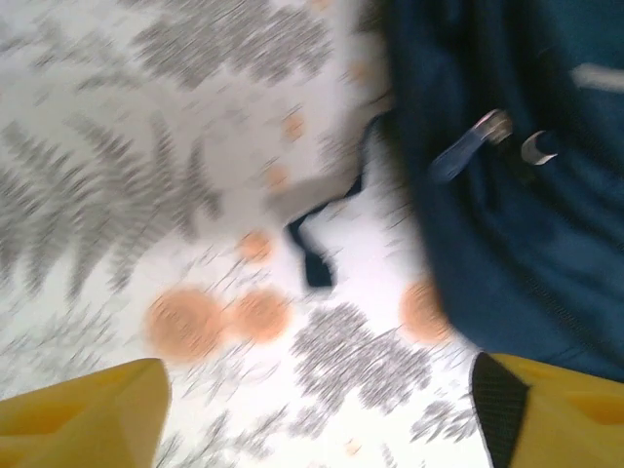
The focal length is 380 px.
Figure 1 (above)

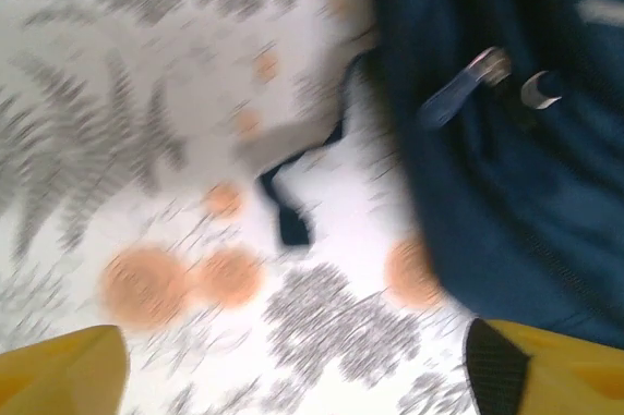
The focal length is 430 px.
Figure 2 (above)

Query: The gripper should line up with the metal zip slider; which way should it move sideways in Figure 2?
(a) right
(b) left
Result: a
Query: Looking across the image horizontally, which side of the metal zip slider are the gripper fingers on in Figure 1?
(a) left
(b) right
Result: a
